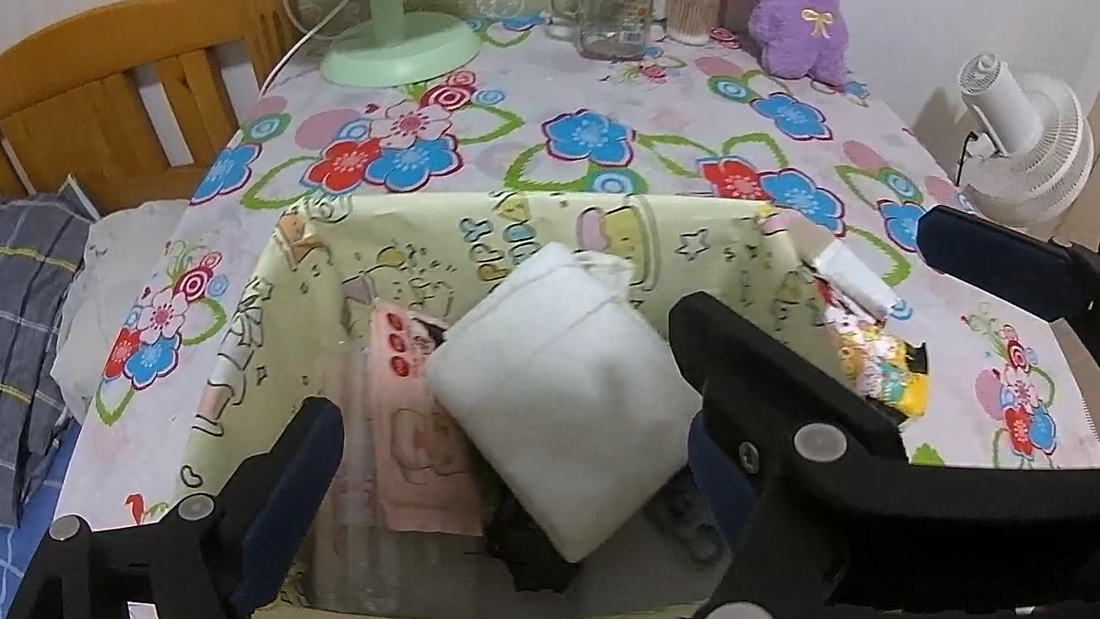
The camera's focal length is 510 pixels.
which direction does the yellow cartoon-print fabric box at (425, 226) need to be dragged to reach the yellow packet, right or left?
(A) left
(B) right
(B) right
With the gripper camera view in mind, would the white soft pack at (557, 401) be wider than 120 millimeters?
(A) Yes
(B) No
(B) No
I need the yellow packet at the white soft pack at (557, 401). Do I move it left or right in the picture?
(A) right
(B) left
(B) left
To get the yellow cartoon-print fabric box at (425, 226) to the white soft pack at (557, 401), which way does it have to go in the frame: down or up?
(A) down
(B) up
(A) down
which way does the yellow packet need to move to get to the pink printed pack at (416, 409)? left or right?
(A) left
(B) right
(A) left
